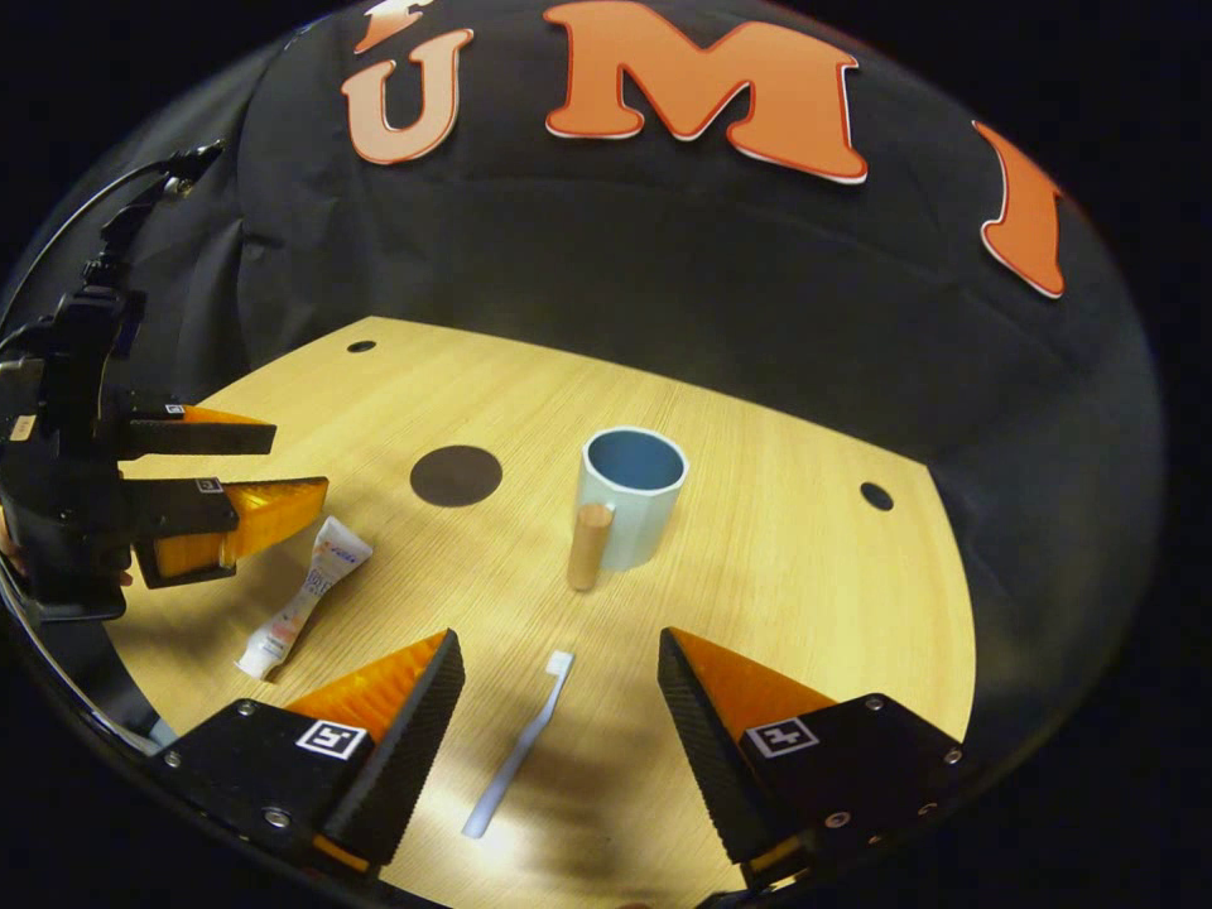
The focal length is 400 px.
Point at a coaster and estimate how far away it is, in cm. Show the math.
Location: (456, 475)
Endpoints: (410, 475), (501, 475)
Size in the image = 501 - 410 = 91 px
Physical size ~ 9.3 cm
Depth = focal length * physical size / size in the image = 400 * 9.3 / 91 = 40.9 cm
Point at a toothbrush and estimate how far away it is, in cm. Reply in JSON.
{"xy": [518, 745], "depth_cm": 19.5}
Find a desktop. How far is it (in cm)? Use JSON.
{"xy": [793, 594], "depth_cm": 29.4}
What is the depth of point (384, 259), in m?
0.580
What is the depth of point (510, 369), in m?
0.567
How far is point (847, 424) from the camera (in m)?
0.463
